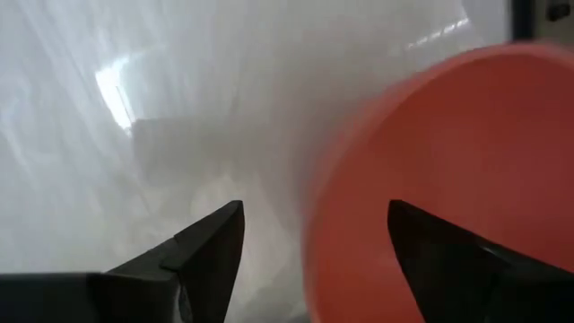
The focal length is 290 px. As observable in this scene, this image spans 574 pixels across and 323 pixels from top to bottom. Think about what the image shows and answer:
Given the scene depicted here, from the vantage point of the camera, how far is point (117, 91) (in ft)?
0.521

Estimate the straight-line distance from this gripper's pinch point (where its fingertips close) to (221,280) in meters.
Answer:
0.043

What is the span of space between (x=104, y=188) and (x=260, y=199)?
0.094 metres

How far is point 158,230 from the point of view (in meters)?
0.183

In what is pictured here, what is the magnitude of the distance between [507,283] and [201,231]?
0.070 meters

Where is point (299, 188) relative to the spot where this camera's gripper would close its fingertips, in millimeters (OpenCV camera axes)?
(-3, -2, 88)

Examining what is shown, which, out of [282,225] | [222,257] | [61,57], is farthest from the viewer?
[282,225]

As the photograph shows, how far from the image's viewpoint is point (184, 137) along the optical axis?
0.570 ft

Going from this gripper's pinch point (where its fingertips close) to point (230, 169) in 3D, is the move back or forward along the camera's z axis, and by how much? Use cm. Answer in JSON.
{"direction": "forward", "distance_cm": 7.5}

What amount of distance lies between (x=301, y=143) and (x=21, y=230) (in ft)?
0.567

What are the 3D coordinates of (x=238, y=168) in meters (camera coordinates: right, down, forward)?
(-0.032, 0.003, 0.185)

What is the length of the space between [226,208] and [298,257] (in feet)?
0.412

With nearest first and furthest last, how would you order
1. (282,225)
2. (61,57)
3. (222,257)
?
(222,257)
(61,57)
(282,225)

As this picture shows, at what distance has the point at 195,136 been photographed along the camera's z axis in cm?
17.5

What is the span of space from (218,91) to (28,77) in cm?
9.6

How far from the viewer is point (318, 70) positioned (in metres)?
0.183

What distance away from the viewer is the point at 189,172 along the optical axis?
0.179 meters

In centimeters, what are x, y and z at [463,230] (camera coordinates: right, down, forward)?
(4.7, 1.8, 7.8)

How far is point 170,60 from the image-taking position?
0.533 feet

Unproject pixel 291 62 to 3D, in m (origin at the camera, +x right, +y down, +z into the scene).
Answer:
(0.002, -0.062, 0.178)

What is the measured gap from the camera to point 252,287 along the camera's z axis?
20.9cm

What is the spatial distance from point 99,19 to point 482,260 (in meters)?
0.193

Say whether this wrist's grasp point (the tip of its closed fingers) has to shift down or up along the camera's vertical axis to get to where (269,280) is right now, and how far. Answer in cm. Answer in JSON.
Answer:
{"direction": "down", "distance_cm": 6.6}

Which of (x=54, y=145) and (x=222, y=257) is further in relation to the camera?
(x=54, y=145)

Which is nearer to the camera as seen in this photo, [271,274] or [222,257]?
[222,257]

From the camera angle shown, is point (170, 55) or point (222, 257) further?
point (170, 55)

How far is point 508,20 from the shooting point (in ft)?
0.671
